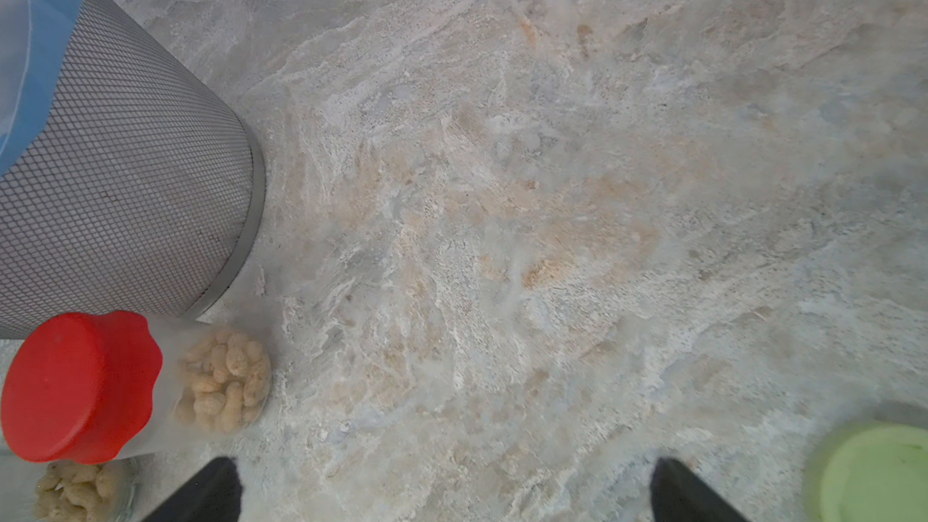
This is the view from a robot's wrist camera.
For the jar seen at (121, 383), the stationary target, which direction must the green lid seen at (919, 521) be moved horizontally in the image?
left

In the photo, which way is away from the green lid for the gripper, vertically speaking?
up

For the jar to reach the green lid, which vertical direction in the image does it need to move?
down

